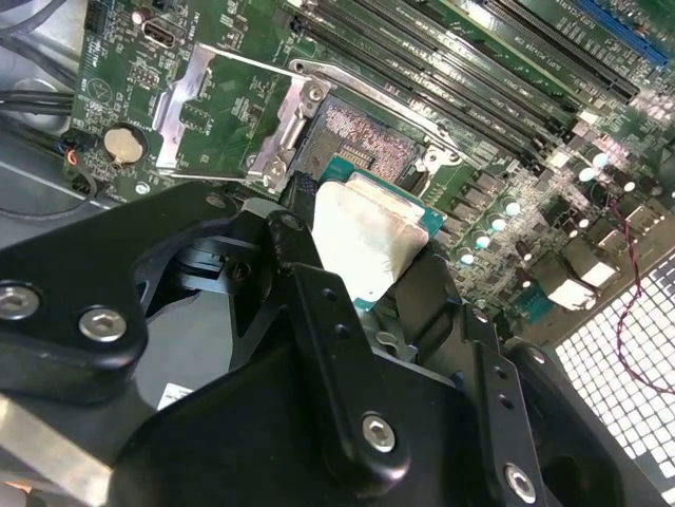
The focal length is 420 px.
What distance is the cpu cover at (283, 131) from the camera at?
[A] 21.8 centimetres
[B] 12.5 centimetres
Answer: [A] 21.8 centimetres
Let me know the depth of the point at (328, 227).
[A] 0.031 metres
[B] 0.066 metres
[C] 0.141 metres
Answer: [C] 0.141 metres
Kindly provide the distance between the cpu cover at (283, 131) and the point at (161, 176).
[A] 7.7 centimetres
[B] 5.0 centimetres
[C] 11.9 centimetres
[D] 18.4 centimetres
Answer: [A] 7.7 centimetres
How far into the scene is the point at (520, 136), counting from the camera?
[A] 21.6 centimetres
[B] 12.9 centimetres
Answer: [A] 21.6 centimetres
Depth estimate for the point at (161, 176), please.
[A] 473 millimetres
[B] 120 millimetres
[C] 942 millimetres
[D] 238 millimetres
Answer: [D] 238 millimetres
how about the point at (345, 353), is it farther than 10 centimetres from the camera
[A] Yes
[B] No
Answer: [B] No
